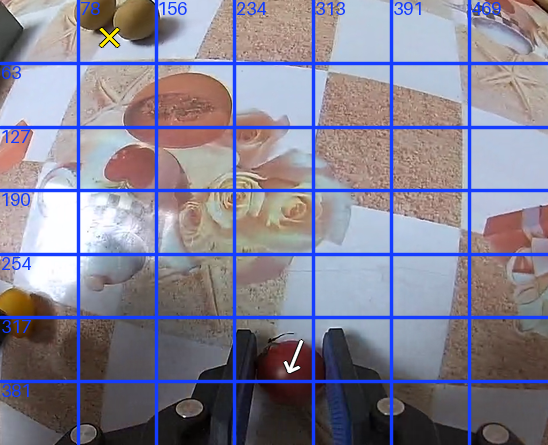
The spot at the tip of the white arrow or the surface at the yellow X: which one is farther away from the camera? The surface at the yellow X
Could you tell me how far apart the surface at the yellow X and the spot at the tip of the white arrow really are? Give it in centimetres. 20.3 centimetres
